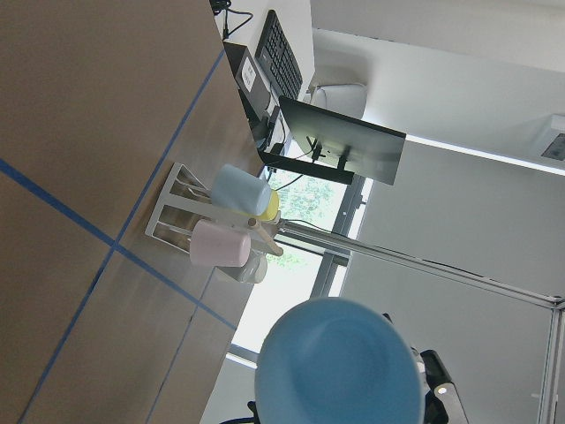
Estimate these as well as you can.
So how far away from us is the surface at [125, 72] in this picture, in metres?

0.523

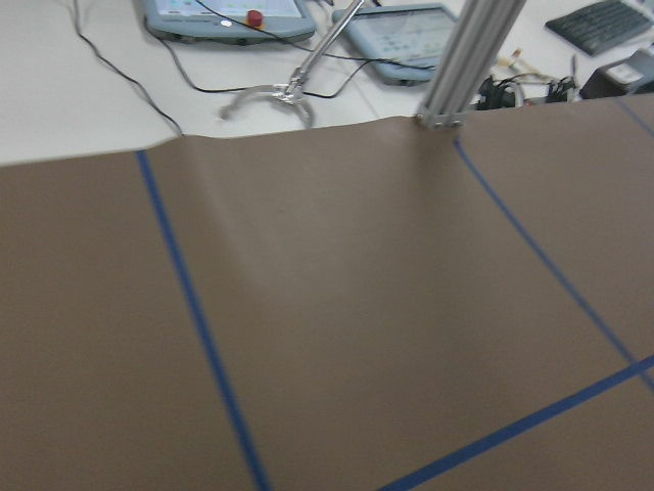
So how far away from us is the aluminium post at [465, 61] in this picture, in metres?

0.562

